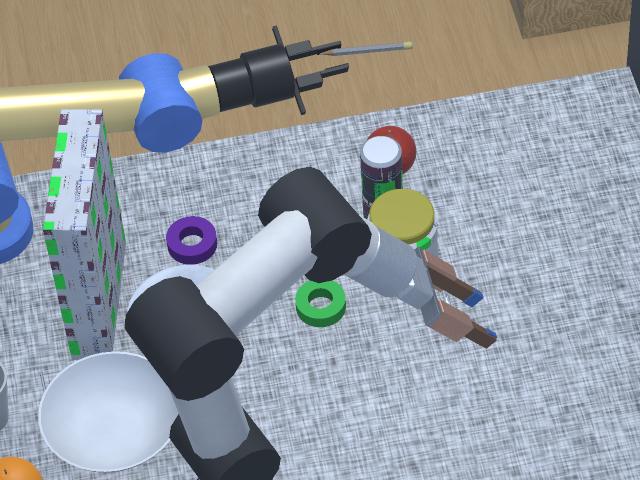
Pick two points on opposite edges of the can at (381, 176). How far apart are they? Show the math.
Physical size ≈ 5.1 cm
Opposite edges: (361, 177), (401, 176)
Size in pixels = √((401 - 361)² + (177 - 176)²) = 40 px
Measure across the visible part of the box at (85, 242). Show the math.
Physical size ≈ 31.2 cm
Opposite edges: (61, 109), (105, 351)
Size in pixels = √((105 - 61)² + (351 - 109)²) = 246 px
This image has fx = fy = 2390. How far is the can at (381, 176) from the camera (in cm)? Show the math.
Depth = focal length × physical size / size in pixels = 2390 × 5.1 / 40 = 304.7 cm
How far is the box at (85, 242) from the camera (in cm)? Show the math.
Depth = focal length × physical size / size in pixels = 2390 × 31.2 / 246 = 303.1 cm
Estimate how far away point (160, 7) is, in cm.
443.8
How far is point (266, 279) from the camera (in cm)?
259.4
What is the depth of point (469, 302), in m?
2.90
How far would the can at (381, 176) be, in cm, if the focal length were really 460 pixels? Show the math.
Depth = focal length × physical size / size in pixels = 460 × 5.1 / 40 = 58.6 cm
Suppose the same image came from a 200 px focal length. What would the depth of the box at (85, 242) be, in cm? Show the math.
Depth = focal length × physical size / size in pixels = 200 × 31.2 / 246 = 25.4 cm
